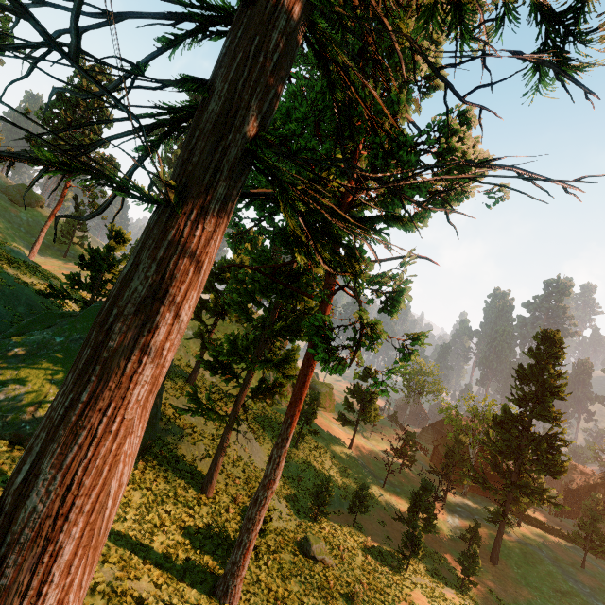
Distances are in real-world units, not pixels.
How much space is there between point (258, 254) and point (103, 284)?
12.0 m

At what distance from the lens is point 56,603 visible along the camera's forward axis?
442 centimetres

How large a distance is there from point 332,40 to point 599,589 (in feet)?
169

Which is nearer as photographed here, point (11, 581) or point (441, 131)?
point (11, 581)

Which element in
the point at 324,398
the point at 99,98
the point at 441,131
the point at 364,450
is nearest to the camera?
the point at 99,98

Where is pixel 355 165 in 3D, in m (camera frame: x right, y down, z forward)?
(0.93, -2.38, 5.26)

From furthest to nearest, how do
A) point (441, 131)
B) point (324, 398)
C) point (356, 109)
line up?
point (324, 398)
point (356, 109)
point (441, 131)

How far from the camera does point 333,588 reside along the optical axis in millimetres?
16281

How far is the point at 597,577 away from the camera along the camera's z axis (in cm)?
3259

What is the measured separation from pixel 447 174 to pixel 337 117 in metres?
4.23

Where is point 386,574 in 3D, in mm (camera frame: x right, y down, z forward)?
(5730, 18615, 20719)

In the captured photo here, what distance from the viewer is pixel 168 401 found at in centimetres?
2417

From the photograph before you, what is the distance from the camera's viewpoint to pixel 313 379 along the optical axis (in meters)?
57.9

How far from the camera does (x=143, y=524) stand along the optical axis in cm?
1348

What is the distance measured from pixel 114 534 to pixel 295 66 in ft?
65.3

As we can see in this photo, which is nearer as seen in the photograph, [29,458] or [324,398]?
[29,458]

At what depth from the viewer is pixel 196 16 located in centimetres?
594

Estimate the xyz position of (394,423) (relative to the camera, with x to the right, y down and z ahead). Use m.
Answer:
(21.02, 27.49, 69.00)

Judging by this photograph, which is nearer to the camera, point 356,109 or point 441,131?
point 441,131

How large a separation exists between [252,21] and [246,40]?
0.41m

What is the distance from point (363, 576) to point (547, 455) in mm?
21285

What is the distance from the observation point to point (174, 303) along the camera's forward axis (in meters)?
5.12

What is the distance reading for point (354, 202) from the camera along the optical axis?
1431 centimetres
